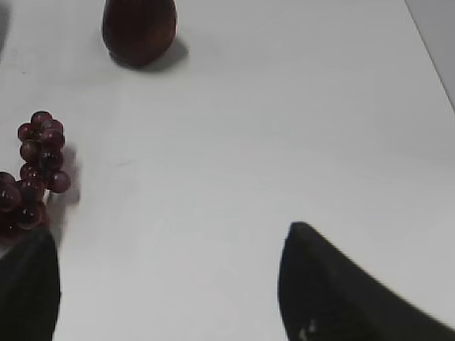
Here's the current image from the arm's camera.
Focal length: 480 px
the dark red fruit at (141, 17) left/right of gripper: Left
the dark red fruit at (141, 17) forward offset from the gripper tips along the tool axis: 13 in
